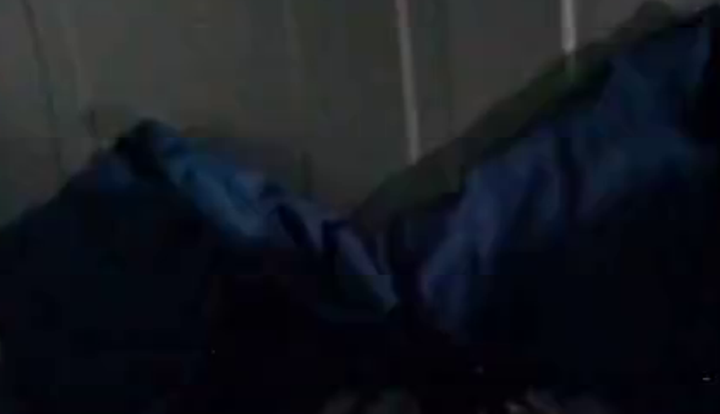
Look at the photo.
depth of the surface at (495, 95)	23.1 cm
farther from viewpoint the surface at (237, 148) vs the surface at (531, 109)	the surface at (237, 148)
the surface at (444, 153) depth from viewpoint	24.0 cm
the surface at (640, 16) z-depth	20.6 cm
